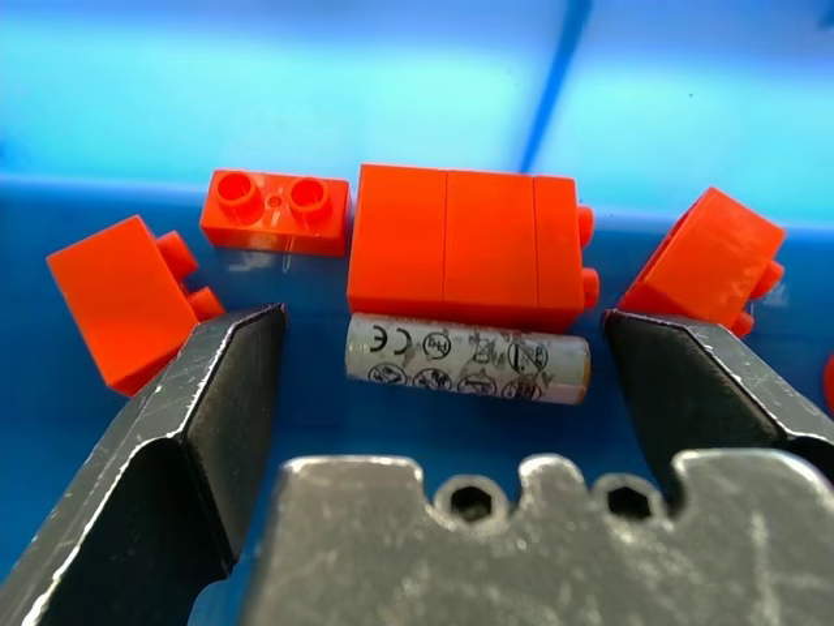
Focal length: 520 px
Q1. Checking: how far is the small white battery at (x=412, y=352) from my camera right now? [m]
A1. About 0.095 m.

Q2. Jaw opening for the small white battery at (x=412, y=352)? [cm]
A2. Somewhere near 1.2 cm.

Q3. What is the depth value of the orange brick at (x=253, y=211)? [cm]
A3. Approximately 10.7 cm.

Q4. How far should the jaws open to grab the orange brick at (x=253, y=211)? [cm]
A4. The orange brick at (x=253, y=211): about 1.6 cm.

